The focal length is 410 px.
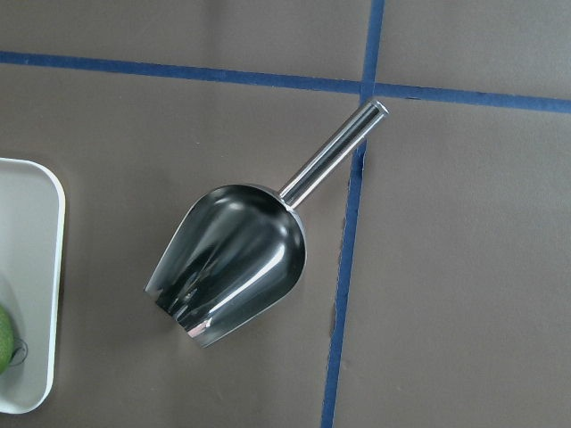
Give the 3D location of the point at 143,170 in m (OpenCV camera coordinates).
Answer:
(-0.122, -0.036, 0.351)

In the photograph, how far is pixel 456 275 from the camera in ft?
1.11

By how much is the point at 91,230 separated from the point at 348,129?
0.24 meters

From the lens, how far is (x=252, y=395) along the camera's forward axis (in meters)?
0.36

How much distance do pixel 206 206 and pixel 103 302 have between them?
5.56 inches

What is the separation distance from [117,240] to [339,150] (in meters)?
0.21

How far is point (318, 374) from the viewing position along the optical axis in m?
0.35

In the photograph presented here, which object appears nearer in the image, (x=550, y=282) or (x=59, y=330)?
(x=550, y=282)

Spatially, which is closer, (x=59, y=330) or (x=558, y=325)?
(x=558, y=325)

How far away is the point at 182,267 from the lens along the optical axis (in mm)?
327

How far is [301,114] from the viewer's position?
33.7cm

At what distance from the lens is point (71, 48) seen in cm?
34.7

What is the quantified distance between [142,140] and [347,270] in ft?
0.67

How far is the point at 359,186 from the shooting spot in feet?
1.11

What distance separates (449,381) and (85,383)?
318 mm

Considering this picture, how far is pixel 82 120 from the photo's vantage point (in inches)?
13.83

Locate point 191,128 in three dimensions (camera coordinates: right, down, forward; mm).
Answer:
(-80, -70, 345)

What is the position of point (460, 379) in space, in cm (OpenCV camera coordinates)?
(14.5, 13.9, 34.4)

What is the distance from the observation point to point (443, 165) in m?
0.33

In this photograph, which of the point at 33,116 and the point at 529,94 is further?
the point at 33,116

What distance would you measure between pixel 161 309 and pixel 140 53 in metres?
0.22
